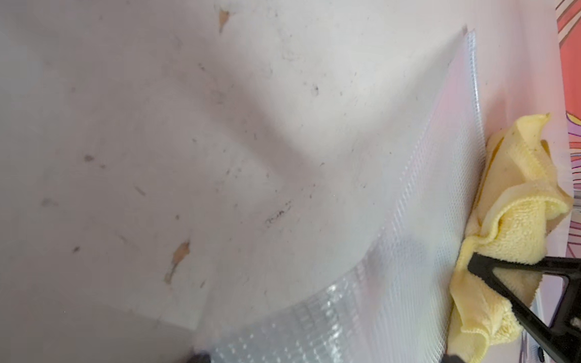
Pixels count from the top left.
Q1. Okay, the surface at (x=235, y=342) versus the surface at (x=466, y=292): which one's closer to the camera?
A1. surface at (x=235, y=342)

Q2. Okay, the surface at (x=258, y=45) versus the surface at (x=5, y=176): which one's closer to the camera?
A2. surface at (x=5, y=176)

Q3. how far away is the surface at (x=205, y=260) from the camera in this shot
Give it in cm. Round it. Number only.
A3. 10

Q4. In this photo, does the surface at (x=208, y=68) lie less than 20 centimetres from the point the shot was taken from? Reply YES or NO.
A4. YES

